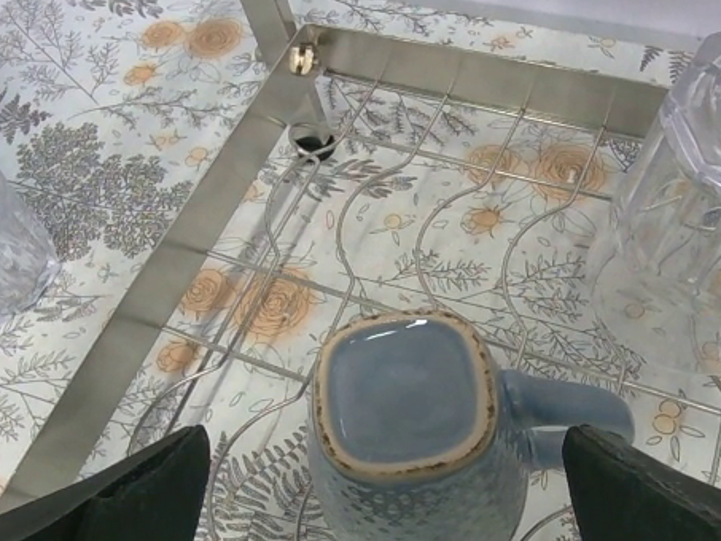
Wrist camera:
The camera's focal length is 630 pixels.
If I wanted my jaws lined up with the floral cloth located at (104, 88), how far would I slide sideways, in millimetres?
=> 192 millimetres left, approximately.
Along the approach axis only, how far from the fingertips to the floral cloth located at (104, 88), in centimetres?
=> 32.2 centimetres forward.
